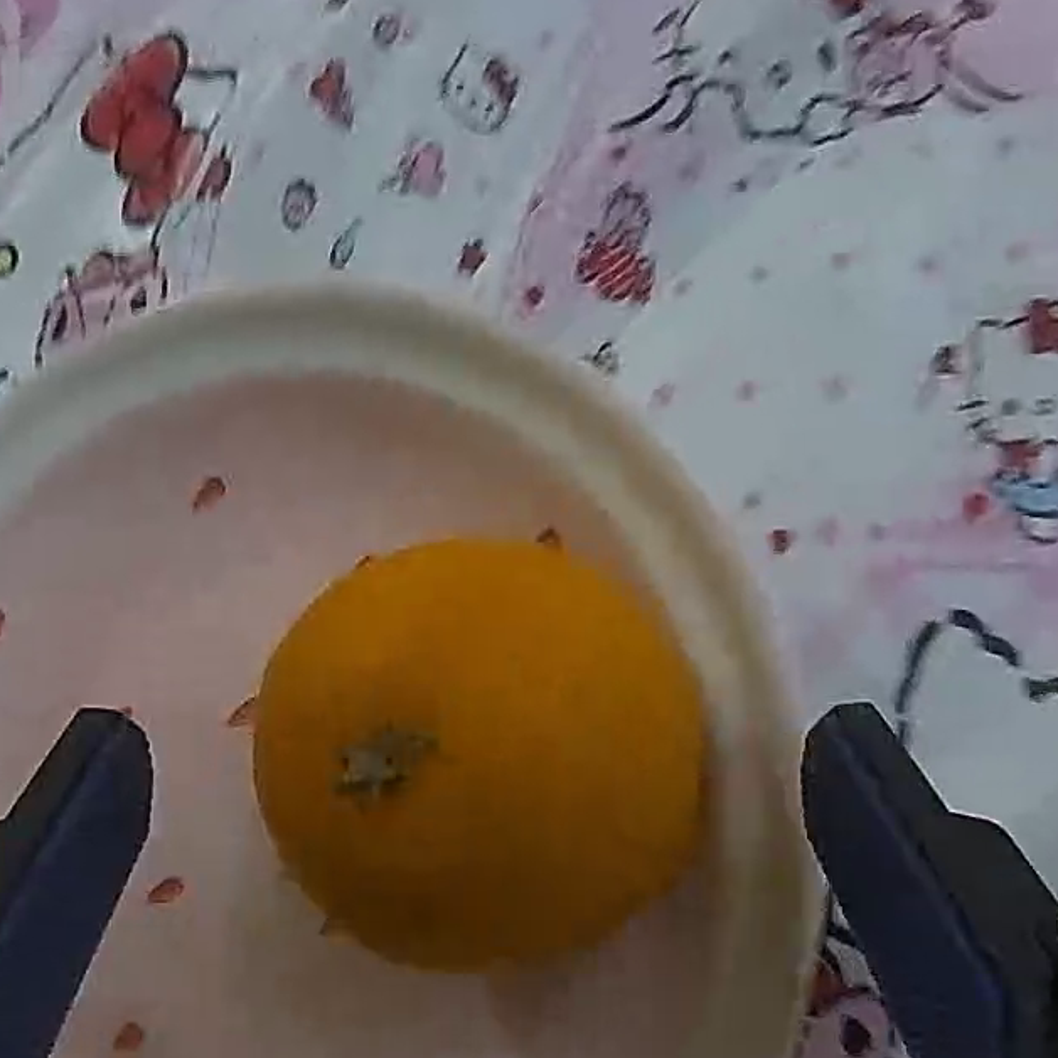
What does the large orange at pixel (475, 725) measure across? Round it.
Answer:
Approximately 0.06 m.
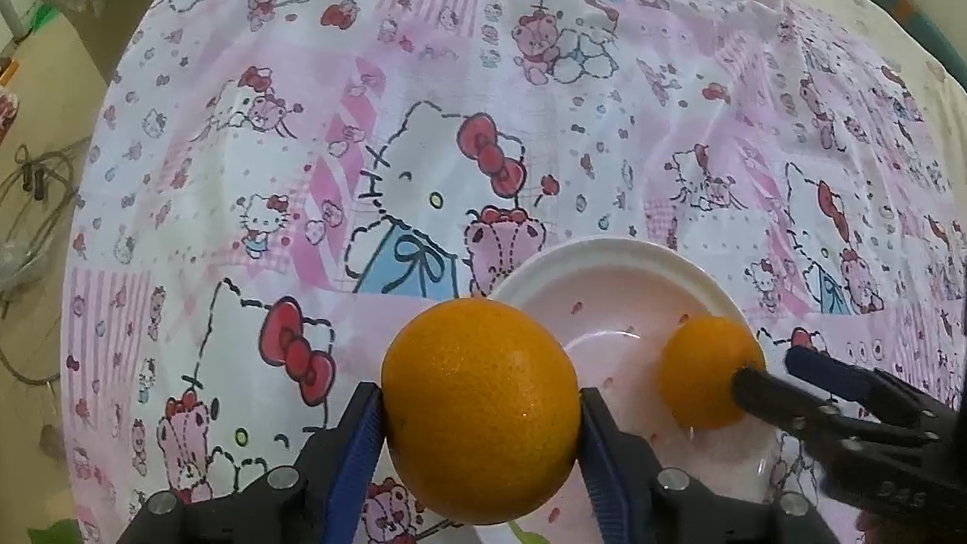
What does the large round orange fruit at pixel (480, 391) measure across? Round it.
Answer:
Approximately 0.05 m.
